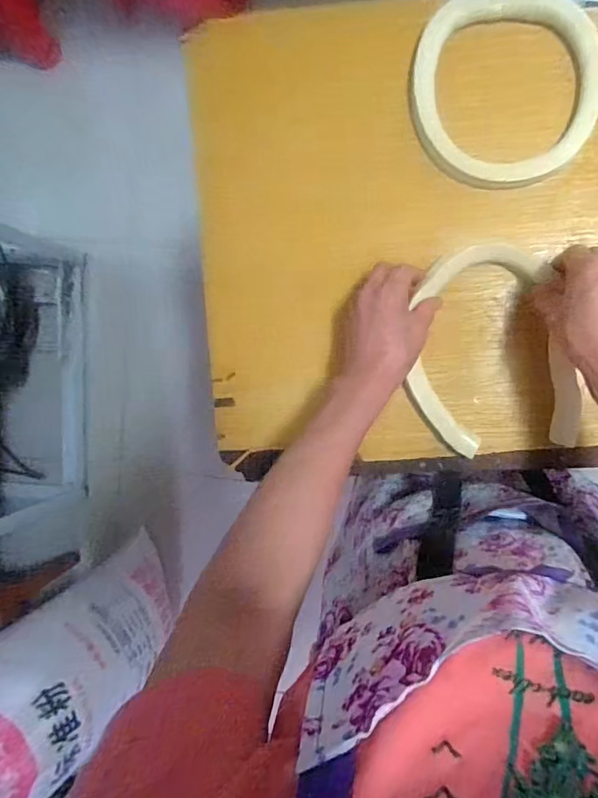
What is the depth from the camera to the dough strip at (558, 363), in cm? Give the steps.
Edges: (472, 246), (472, 459)
Physical span across the line of sight ≈ 21.1 cm
Span in pixels = 459 - 246 = 213 px
Focal length ≈ 500 px
Distance = focal length * physical span / span in pixels = 500 * 21.1 / 213 = 49.5 cm
